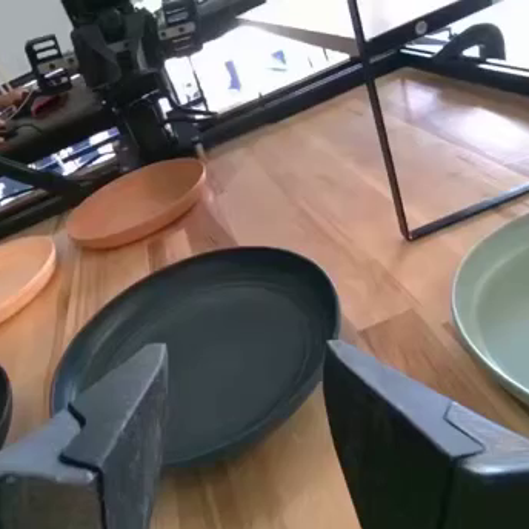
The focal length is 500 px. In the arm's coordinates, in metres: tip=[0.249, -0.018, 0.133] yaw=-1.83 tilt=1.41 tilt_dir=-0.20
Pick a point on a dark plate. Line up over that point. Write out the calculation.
Dark plate: at (237, 306)
Going straight down, the gripper lands: below the picture
Offset right in the picture ≈ -0.033 m
Offset up in the picture ≈ 0.224 m
Picture right, in the arm's axes = (cos(yaw), sin(yaw)) = (cos(-1.83), sin(-1.83)) = (-0.256, -0.967)
Picture up, in the arm's axes = (-sin(yaw), cos(yaw)) = (0.967, -0.256)
Move = offset right × picture right + offset up × picture up = -0.033 × (-0.256, -0.967) + 0.224 × (0.967, -0.256) = (0.225, -0.025) m
New position = tip + move = (0.249, -0.018) + (0.225, -0.025) = (0.474, -0.043) m
Length of the move = √(0.225² + (-0.025)²) = 0.226 m
Lined up to begin with (within 0.02 m)? 0.226 ≥ 0.02, so no
